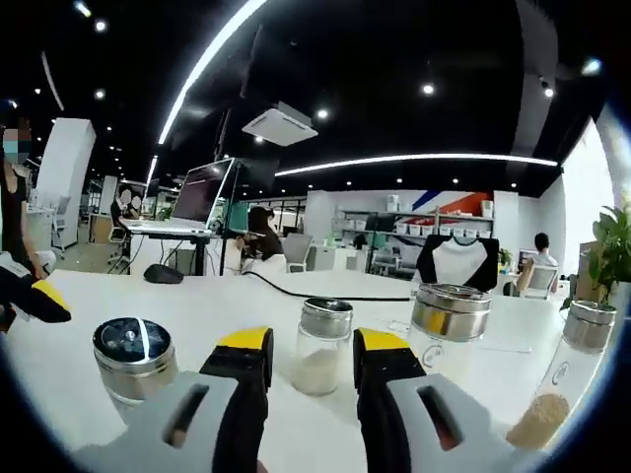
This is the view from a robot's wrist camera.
Prompt: Compare the depth of the surface at 408,158 and the surface at 305,179; which is closer to the camera?
Response: surface at 408,158

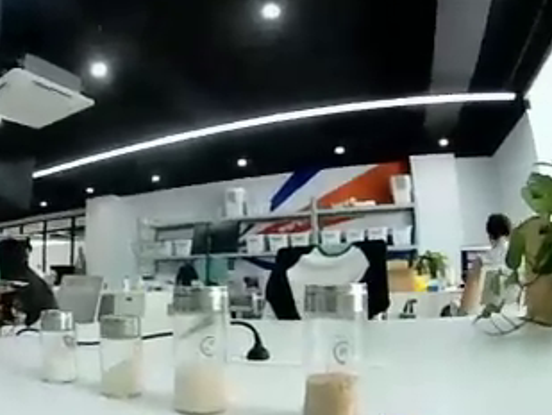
Prompt: Compare the depth of the surface at 217,346 and the surface at 215,38; which is closer to the camera?
Response: surface at 217,346

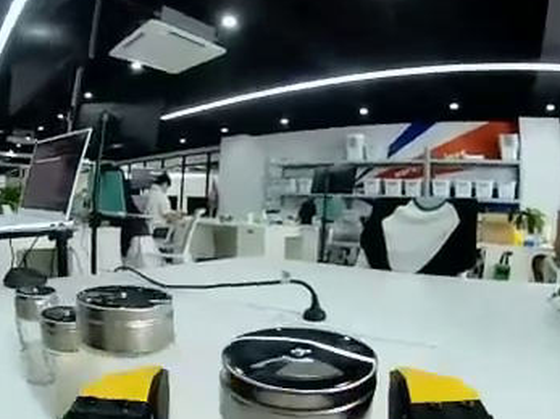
Prompt: Compare the depth of the surface at 141,242 and the surface at 557,189; which is closer to the camera?
Response: surface at 141,242

